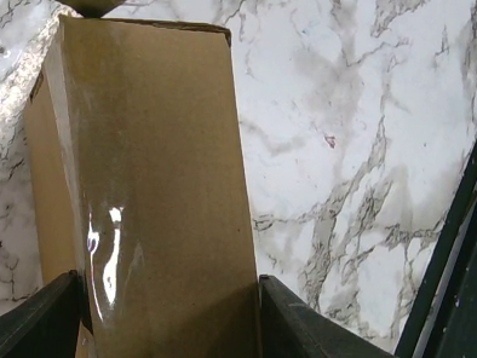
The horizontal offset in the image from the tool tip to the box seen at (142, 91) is 0.6cm left.
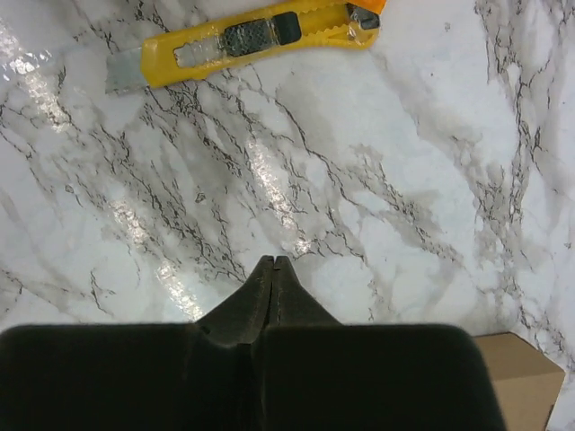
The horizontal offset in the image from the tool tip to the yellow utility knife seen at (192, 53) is 4.3cm left.
